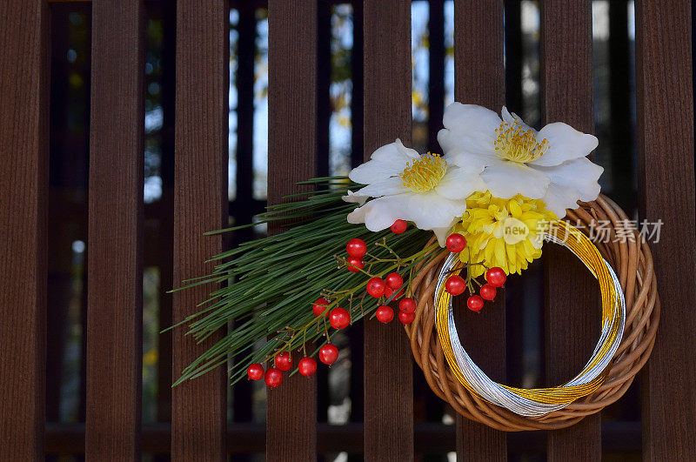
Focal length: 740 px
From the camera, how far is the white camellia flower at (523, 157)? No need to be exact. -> About 33 cm
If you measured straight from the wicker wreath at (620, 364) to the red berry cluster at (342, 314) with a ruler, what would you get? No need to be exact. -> About 13 cm
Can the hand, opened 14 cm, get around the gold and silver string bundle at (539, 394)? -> Yes
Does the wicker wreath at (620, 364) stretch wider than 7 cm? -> Yes
